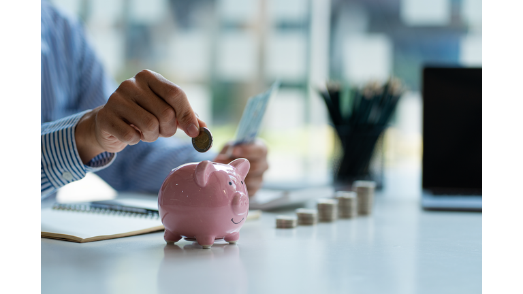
The real width of the pink piggy bank is roughly 10.0 cm.
The physical length of the spiral notebook near <103, 219> comes to roughly 23.9 cm.
Between the black pen holder and the pink piggy bank, the one closer to the camera is the pink piggy bank.
